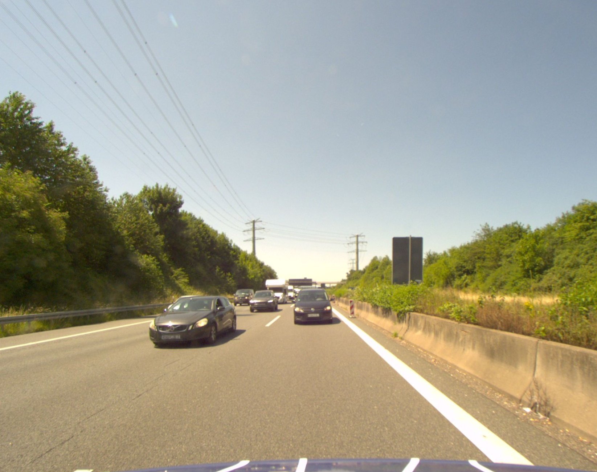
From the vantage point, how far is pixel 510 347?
14.5ft

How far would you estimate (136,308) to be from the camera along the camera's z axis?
2380 centimetres

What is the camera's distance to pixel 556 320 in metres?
4.63

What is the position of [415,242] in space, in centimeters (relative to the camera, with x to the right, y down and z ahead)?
(489, 33, 1384)

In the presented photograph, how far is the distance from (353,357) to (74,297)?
2367 cm

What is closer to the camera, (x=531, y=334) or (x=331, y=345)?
(x=531, y=334)

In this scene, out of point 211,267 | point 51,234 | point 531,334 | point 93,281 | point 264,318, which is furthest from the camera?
point 211,267

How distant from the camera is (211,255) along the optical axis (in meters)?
70.0

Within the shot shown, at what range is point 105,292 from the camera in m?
27.6

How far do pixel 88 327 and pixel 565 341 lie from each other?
772 inches

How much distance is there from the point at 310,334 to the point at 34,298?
1854cm

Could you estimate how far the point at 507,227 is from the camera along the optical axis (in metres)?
49.7

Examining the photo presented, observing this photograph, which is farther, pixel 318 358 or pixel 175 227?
pixel 175 227

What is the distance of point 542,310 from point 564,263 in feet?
119

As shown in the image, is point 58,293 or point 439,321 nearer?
point 439,321

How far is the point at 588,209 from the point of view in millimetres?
35491

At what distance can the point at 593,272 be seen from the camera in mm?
29944

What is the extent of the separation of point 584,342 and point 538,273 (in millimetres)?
41537

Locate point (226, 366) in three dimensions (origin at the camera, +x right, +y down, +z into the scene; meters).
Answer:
(-1.63, 2.93, 7.09)

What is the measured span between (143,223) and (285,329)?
33527 mm

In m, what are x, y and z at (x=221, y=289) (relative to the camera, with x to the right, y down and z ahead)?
(-14.20, 10.03, 60.53)

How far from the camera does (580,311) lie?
13.6 ft

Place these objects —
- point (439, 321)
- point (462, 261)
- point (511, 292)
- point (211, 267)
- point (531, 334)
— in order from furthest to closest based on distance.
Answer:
point (211, 267) > point (462, 261) > point (511, 292) > point (439, 321) > point (531, 334)
